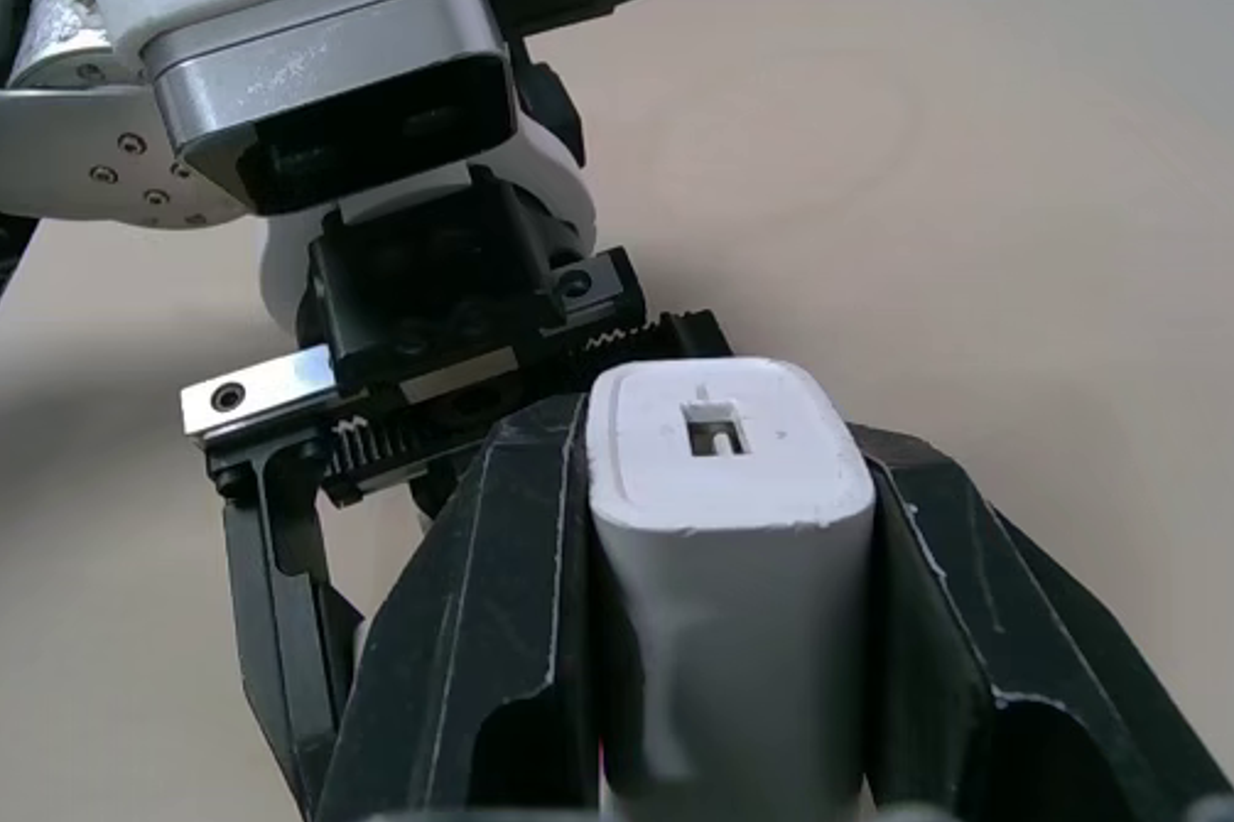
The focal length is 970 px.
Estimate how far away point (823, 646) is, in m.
0.07
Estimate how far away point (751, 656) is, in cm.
7.0
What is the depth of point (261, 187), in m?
0.13
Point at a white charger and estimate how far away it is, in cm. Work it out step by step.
Position in the image: (727, 474)
Edge pixels: (631, 629), (862, 629)
Size in the image = 862 - 631 = 231 px
True size: about 1.7 cm
Distance from the camera = focal length * true size / size in the image = 970 * 1.7 / 231 = 7.1 cm
